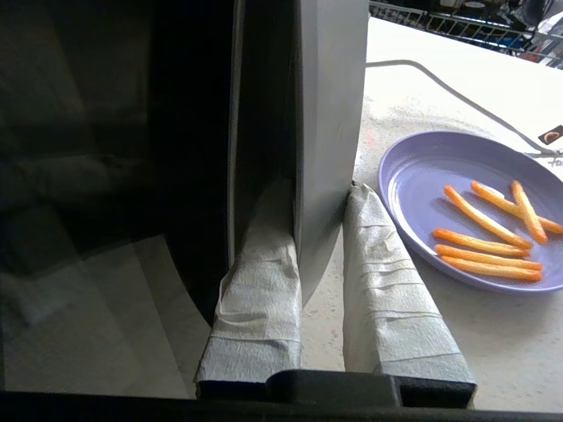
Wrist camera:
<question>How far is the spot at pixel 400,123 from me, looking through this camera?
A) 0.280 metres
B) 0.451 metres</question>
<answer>B) 0.451 metres</answer>
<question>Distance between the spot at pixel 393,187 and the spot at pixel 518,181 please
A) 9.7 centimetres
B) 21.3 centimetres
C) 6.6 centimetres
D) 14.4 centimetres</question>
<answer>D) 14.4 centimetres</answer>
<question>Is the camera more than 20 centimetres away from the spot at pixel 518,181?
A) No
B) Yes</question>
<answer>B) Yes</answer>
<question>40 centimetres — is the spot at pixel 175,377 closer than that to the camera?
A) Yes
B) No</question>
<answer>A) Yes</answer>
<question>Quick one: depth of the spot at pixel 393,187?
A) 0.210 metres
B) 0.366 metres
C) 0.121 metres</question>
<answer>B) 0.366 metres</answer>
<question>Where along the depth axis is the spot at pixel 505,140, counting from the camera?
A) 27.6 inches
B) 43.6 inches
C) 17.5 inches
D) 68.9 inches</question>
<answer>C) 17.5 inches</answer>
